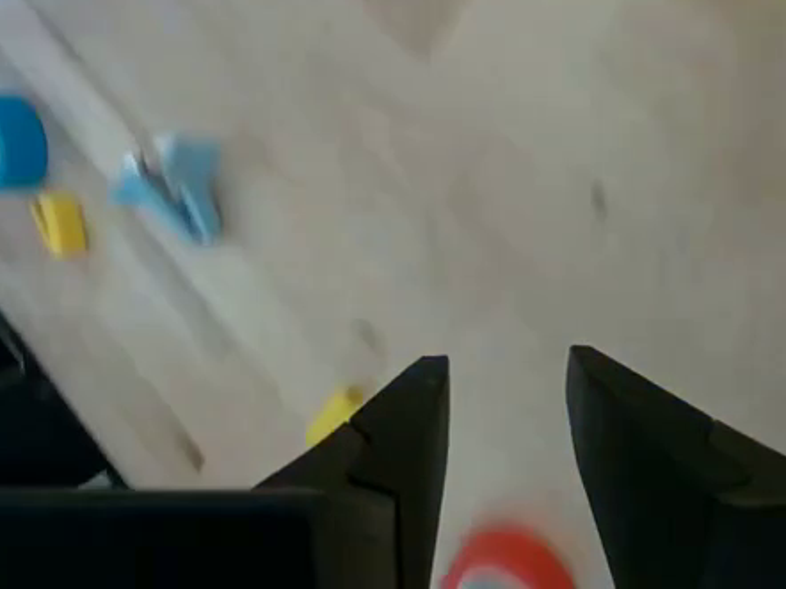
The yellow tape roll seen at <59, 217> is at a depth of 359 mm.
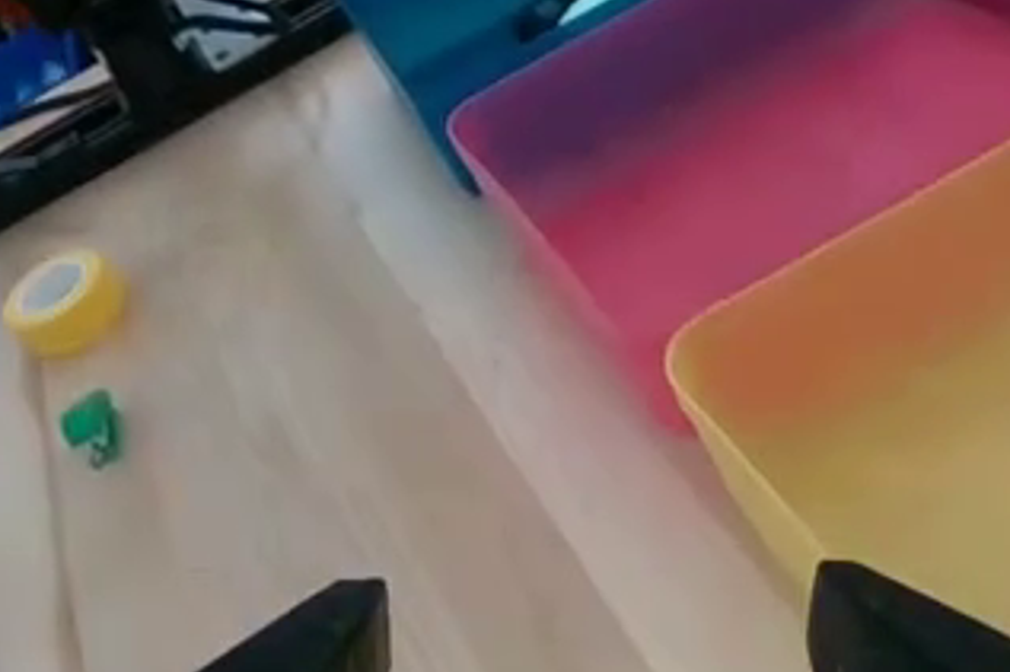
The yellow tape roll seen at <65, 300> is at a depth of 542 mm.
